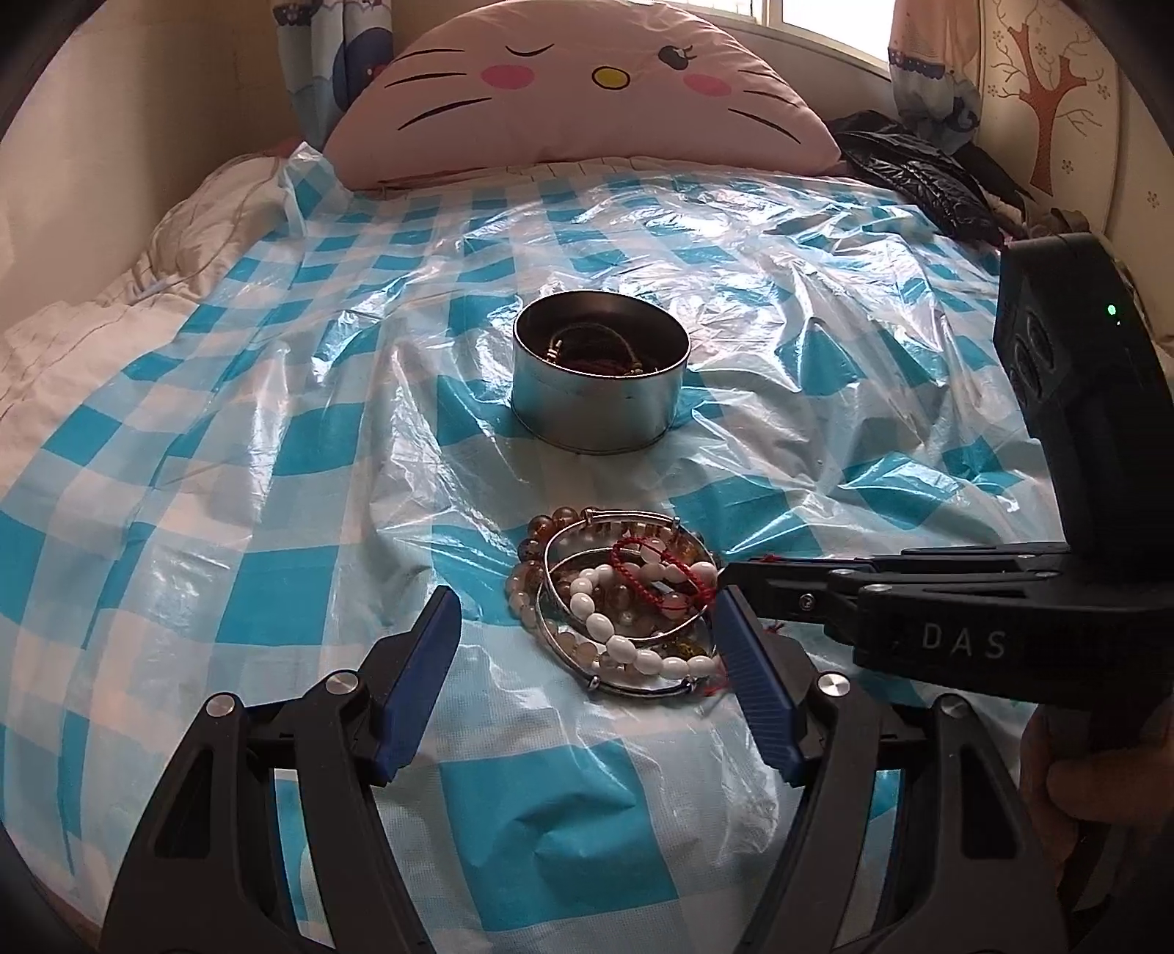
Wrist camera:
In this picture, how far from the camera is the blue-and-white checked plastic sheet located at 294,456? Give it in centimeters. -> Looks like 23.2 centimeters.
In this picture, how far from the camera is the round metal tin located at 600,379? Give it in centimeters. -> Looks like 20.6 centimeters.
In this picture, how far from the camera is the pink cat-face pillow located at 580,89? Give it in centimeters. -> Looks like 62.0 centimeters.
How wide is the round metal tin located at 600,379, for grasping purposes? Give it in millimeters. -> About 88 millimeters, judging by the image.
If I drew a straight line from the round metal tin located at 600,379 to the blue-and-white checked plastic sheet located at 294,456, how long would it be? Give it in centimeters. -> Roughly 18.6 centimeters.
